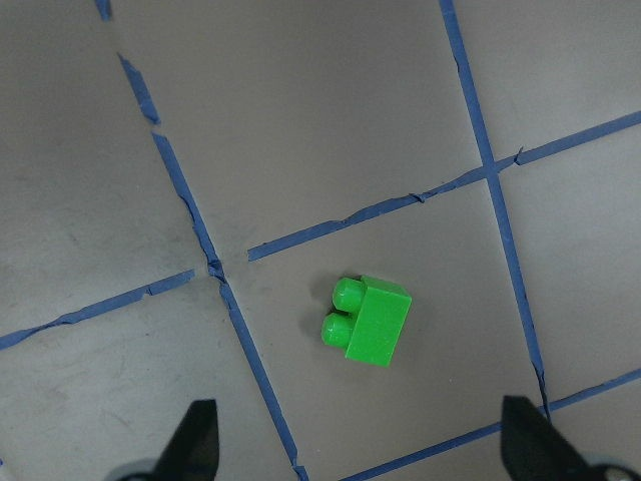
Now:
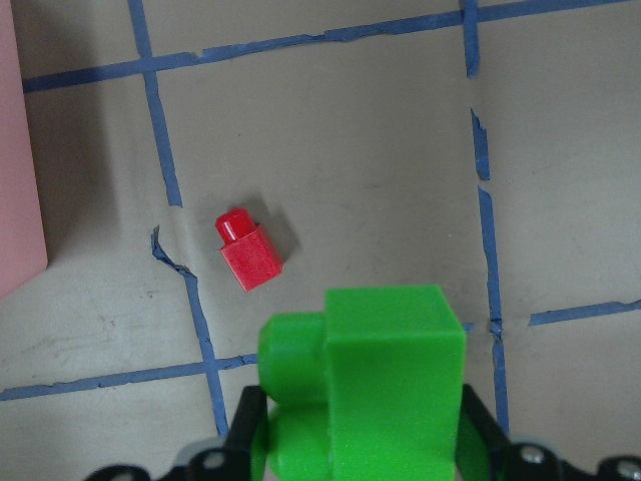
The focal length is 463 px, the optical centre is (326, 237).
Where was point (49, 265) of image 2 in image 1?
out of view
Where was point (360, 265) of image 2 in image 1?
[56, 234]
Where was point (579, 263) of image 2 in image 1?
[280, 189]
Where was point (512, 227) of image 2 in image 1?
[200, 167]
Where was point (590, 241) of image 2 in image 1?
[284, 165]
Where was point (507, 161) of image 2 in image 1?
[172, 100]
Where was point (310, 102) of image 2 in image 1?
out of view
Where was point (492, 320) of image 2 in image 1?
[209, 263]
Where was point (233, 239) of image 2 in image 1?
out of view
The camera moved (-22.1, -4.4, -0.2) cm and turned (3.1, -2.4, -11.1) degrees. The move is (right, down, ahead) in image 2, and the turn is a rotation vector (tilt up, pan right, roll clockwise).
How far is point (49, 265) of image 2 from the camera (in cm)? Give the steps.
In image 1: out of view, so can't triangulate
Depth by eye ~ 36.6 cm
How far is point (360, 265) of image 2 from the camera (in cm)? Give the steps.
In image 1: (56, 234)
Lens distortion: small
With the camera's turn undone = (56, 234) rotated by (-3.1, 2.4, 11.1) degrees = (85, 210)
Disparity in x = 85 - 360 = -275 px
Pixels from centre = 85 - 326 = -241 px
Depth = (focal length * move right - pixels from centre * move ahead) / disparity = (463 * (-22.1) - (-241) * (-0.2)) / (-275) = (-10232.3 - 48.2) / (-275) = -10280.5 / (-275) = 37.4 cm
